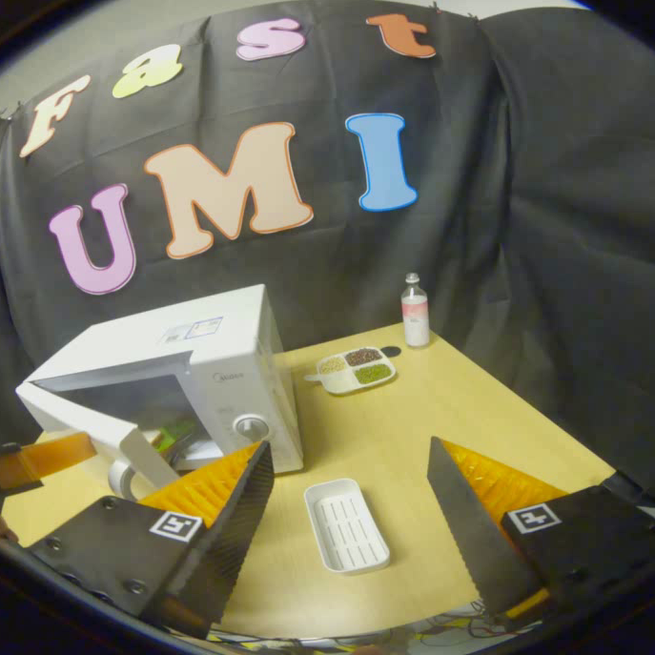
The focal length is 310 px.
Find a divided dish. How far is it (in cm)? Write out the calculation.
Pixel: (355, 369)
Edge pixels: (317, 381), (390, 360)
Size in pixels = sqrt((390 - 317)**2 + (381 - 360)**2) = 76 px
Physical size ~ 16.5 cm
Depth = focal length * physical size / size in pixels = 310 * 16.5 / 76 = 67.3 cm
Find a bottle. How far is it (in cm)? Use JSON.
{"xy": [414, 312], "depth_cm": 66.7}
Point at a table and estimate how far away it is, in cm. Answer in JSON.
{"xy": [392, 417], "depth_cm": 49.3}
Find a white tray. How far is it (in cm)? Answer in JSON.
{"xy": [345, 525], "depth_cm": 28.3}
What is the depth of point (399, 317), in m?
0.843
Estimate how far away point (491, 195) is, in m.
0.750
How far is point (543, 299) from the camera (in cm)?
76.8
